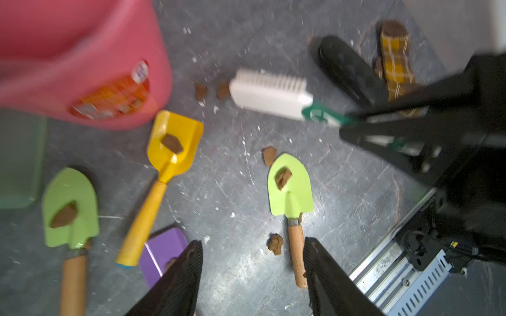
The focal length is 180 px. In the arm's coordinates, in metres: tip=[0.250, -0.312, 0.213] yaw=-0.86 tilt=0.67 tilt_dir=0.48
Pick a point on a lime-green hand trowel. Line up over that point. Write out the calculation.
Lime-green hand trowel: at (290, 201)
Where the gripper would land: (231, 207)
Offset right in the picture ≈ 0.097 m
Offset up in the picture ≈ 0.007 m
Picture right, in the arm's axes = (cos(yaw), sin(yaw)) = (cos(-0.86), sin(-0.86)) = (0.652, -0.758)
Picture up, in the arm's axes = (-sin(yaw), cos(yaw)) = (0.758, 0.652)
Move = offset right × picture right + offset up × picture up = 0.097 × (0.652, -0.758) + 0.007 × (0.758, 0.652) = (0.069, -0.069) m
Target = tip + move = (0.250, -0.312) + (0.069, -0.069) = (0.319, -0.381) m
Length of the move = √(0.069² + (-0.069)²) = 0.098 m
Lined up to begin with (within 0.02 m)? 0.098 ≥ 0.02, so no
